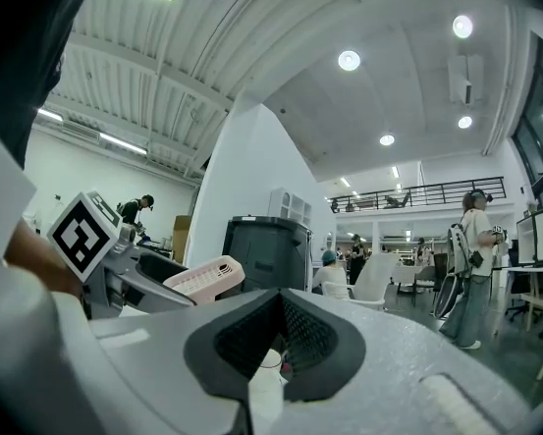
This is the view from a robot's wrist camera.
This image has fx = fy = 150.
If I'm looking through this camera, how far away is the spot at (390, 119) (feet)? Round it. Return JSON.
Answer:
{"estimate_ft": 12}
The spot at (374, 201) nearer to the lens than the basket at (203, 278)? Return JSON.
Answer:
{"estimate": false}
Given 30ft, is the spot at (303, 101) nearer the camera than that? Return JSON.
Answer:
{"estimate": true}
